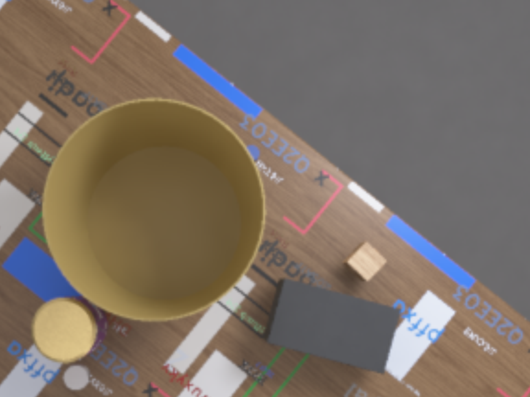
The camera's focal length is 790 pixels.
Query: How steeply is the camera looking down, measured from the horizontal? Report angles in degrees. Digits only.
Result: 83
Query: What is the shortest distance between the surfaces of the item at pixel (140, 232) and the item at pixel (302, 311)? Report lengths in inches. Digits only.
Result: 2.1
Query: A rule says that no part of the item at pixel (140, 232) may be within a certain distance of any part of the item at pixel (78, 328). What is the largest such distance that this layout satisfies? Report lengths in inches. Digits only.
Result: 0.8
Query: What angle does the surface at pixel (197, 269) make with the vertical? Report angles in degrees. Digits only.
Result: 90
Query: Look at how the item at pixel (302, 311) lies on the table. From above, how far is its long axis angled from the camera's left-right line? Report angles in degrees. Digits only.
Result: 15
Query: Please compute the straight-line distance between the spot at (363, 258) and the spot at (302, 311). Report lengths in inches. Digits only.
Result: 4.2
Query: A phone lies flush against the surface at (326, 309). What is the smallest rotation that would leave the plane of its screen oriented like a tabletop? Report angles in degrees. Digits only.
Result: 0
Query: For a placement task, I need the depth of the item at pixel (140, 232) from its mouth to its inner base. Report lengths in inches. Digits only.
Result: 7.5
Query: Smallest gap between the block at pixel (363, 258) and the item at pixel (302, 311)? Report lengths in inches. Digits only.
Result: 0.9
